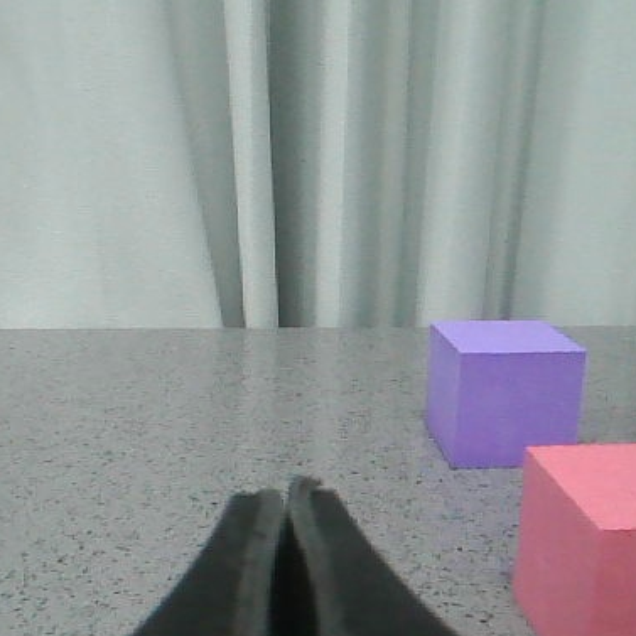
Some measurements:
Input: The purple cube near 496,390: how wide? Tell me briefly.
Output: About 3.2 inches.
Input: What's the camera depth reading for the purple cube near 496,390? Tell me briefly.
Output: Looks like 15.6 inches.
